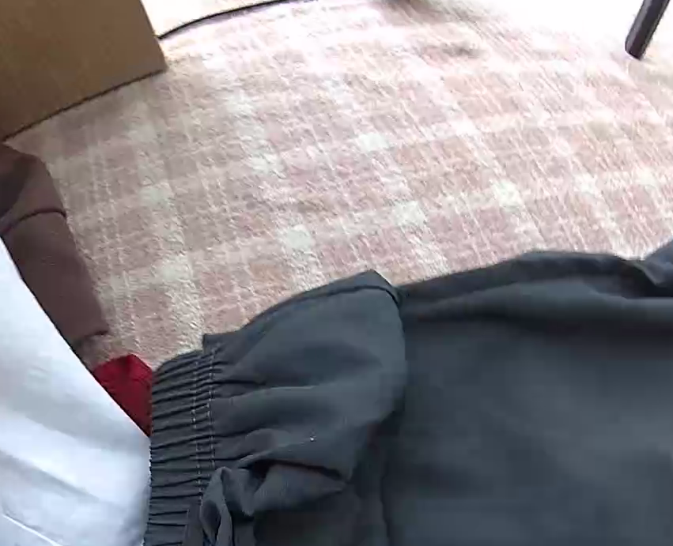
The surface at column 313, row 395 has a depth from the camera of 5in.
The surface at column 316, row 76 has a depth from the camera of 9in.
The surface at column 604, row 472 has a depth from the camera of 5in.
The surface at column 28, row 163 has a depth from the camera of 7in.
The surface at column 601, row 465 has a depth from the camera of 5in.
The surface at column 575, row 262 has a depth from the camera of 7in.
